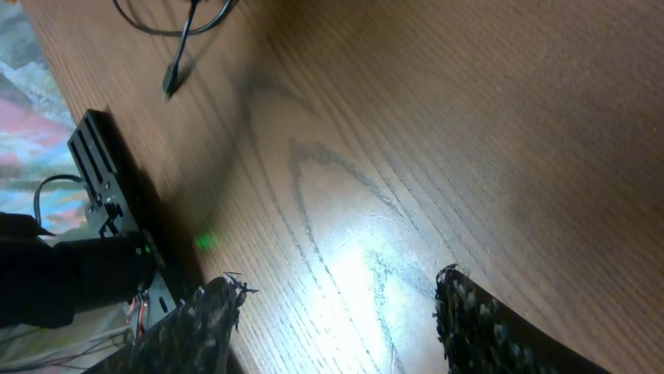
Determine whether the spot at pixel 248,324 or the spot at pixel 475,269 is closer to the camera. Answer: spot at pixel 475,269
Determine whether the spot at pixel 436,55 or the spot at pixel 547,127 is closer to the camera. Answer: spot at pixel 547,127
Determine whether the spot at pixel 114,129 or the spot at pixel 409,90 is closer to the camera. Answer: spot at pixel 409,90
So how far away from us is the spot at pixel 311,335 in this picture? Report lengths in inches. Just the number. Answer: 10.3
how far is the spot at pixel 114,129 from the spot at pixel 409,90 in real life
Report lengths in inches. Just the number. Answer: 13.9
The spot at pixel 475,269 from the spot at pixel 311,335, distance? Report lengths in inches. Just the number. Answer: 5.3
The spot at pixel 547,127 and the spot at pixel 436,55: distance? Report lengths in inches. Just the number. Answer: 3.3
